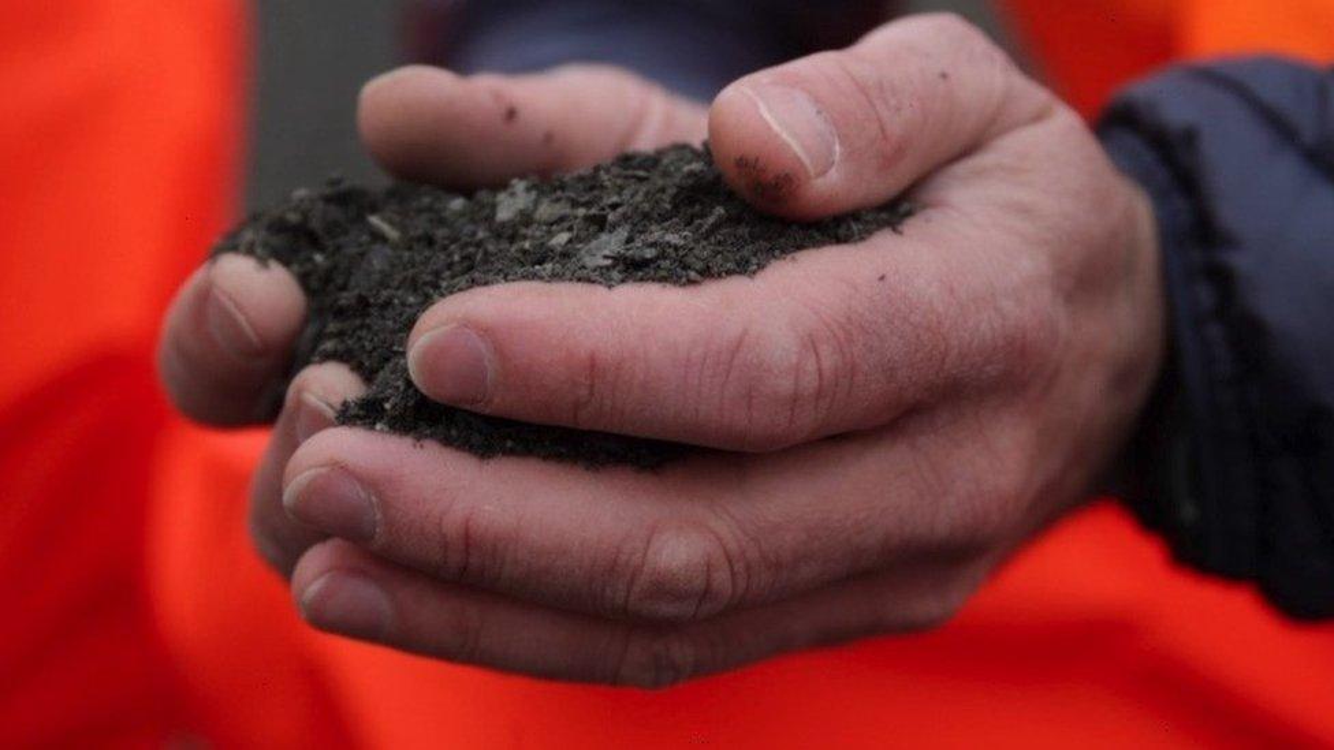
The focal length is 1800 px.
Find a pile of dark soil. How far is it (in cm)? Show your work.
Pixel: (510, 245)
Endpoints: (215, 250), (909, 206)
Span in pixels = √((909 - 215)² + (250 - 206)²) = 695 px
Actual span ≈ 11.0 cm
Distance = focal length · actual span / span in pixels = 1800 · 11.0 / 695 = 28.5 cm
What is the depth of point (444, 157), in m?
0.330
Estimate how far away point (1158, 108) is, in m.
0.356
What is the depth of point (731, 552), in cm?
27.0
